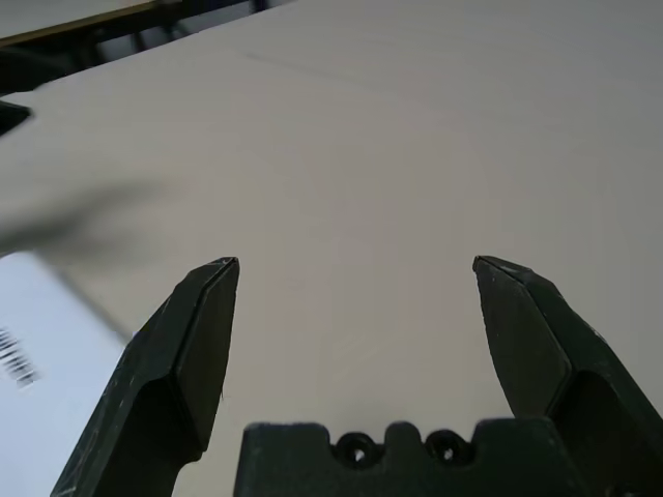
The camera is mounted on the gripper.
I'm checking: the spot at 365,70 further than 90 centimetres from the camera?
Nope.
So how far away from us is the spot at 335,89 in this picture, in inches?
~21.1 inches.
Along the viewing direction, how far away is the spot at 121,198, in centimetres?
~37.0 centimetres.
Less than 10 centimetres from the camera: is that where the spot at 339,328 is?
Nope.
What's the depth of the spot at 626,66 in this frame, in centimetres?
~52.2 centimetres.
